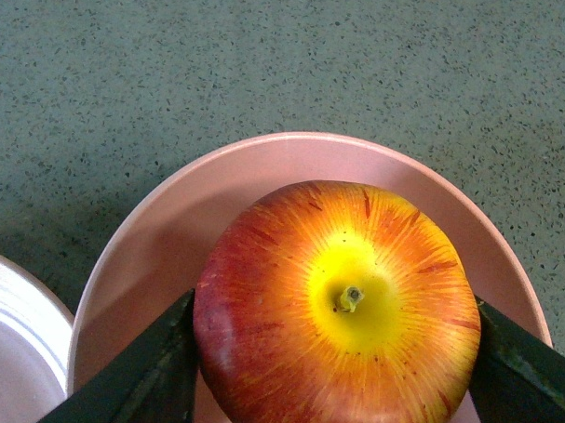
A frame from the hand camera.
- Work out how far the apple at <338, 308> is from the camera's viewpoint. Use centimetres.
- It's about 7.8 centimetres away.
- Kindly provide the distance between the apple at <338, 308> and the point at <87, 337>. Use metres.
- ~0.067 metres
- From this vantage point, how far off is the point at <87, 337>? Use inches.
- It's roughly 3.8 inches from the lens.
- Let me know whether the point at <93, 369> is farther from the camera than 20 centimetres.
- No
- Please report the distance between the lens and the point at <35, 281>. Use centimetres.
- Estimated at 12.7 centimetres.
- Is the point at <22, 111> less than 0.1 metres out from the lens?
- No
